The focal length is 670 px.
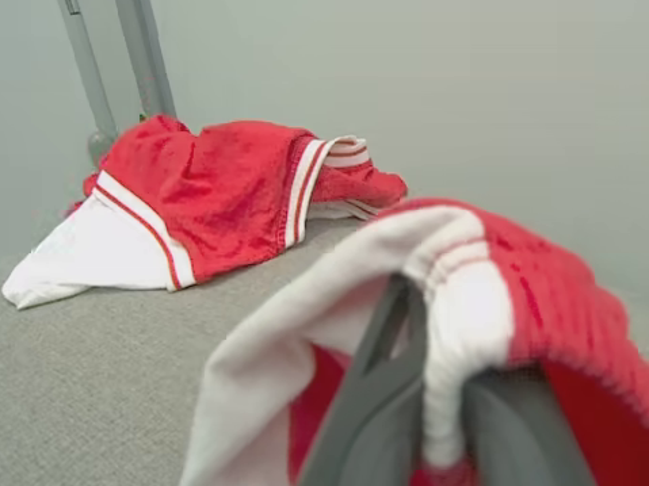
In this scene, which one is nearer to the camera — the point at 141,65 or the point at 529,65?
the point at 529,65

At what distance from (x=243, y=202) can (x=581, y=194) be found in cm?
38.0

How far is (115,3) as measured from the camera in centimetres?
108.4

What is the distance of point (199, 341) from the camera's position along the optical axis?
38.4 cm

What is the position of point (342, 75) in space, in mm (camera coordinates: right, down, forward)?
(25, -213, 845)

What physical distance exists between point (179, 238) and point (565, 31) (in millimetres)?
406

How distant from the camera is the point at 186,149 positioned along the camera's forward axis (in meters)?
0.490

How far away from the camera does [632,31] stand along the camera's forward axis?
0.558 meters

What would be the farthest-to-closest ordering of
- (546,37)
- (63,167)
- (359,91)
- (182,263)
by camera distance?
1. (63,167)
2. (359,91)
3. (546,37)
4. (182,263)

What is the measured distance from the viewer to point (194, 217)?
462 millimetres

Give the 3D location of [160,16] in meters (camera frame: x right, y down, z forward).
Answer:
(-0.252, -0.356, 1.081)

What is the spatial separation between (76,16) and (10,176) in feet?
0.842

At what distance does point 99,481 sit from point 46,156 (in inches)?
33.86

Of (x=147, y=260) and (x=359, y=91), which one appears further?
(x=359, y=91)

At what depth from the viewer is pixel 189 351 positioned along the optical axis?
37.6 centimetres

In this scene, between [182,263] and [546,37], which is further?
[546,37]

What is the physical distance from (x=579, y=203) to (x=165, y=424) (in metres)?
0.500

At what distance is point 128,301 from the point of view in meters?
0.435

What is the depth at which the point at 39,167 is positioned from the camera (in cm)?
106.4

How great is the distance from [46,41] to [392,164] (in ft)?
1.818

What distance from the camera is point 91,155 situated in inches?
43.93

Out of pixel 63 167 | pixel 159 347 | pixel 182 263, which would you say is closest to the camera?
pixel 159 347

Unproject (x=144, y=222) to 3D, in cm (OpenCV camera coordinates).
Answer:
(-12.3, -1.5, 49.2)
